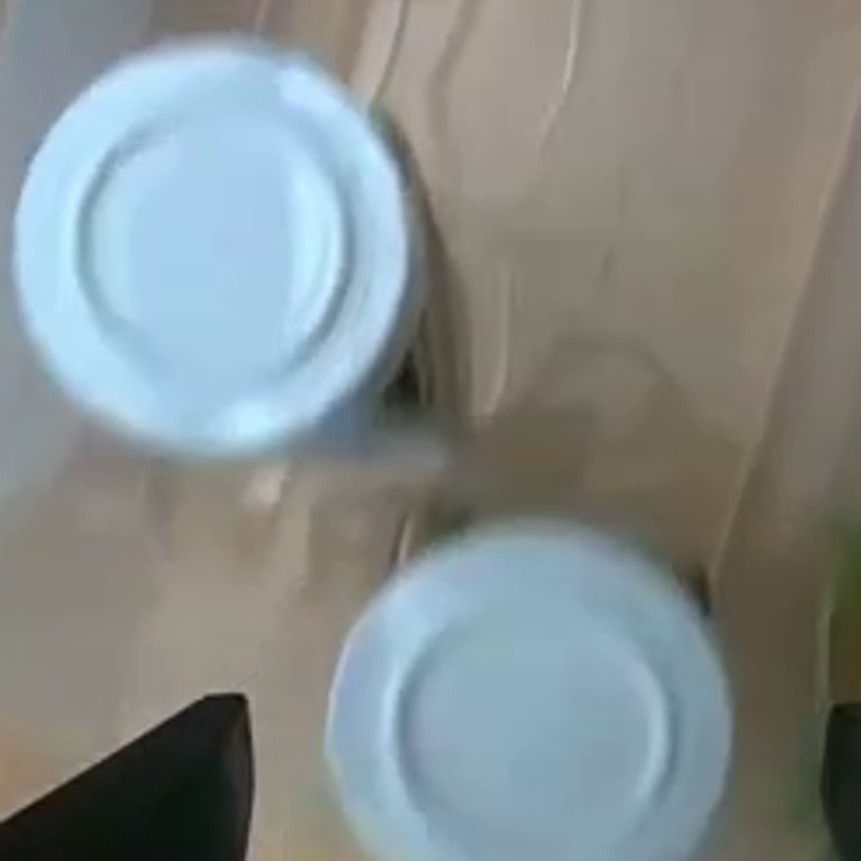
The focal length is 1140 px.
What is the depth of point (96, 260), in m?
0.125
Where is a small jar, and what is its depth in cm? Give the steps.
Position in the image: (225, 267)
Edges: (232, 40), (232, 460)
Span in the image = 460 - 40 = 420 px
Actual span ~ 4.6 cm
Distance = focal length * actual span / span in the image = 1140 * 4.6 / 420 = 12.5 cm
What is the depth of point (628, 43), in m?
0.226
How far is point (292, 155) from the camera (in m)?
0.123
